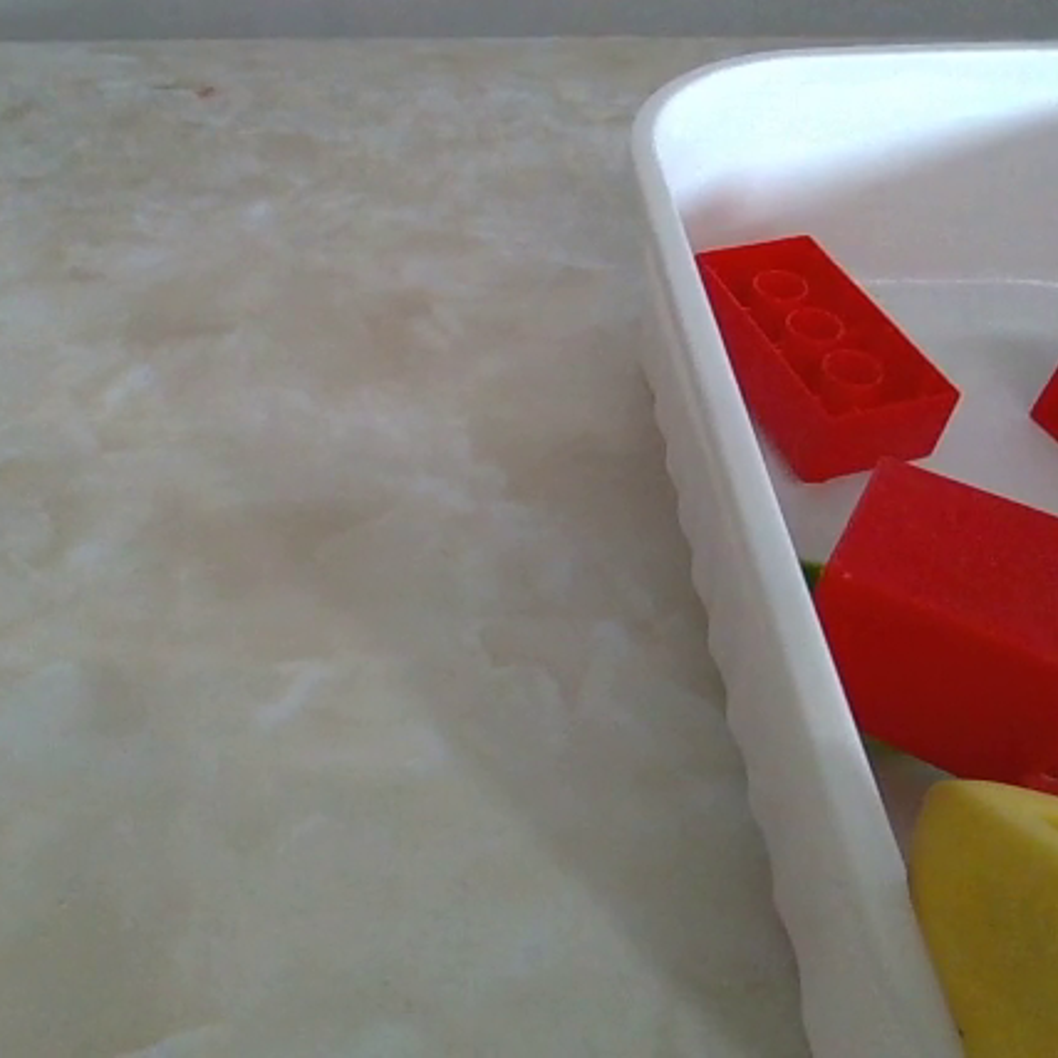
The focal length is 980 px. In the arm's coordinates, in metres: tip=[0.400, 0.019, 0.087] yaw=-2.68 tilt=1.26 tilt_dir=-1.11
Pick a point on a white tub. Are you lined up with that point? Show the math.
White tub: at (1004, 189)
Spot straight below the gripper: (425, 1055)
Offset right in the image ≈ 0.145 m
Offset up in the image ≈ 0.182 m
Image right, in the arm's axes = (cos(yaw), sin(yaw)) = (cos(-2.68), sin(-2.68)) = (-0.895, -0.445)
Image up, in the arm's axes = (-sin(yaw), cos(yaw)) = (0.445, -0.895)
Move = offset right · image right + offset up · image up = 0.145 · (-0.895, -0.445) + 0.182 · (0.445, -0.895) = (-0.049, -0.227) m
New position = tip + move = (0.400, 0.019) + (-0.049, -0.227) = (0.351, -0.208) m
Length of the move = √((-0.049)² + (-0.227)²) = 0.232 m
Lined up (within 0.02 m)? 0.232 ≥ 0.02, so no
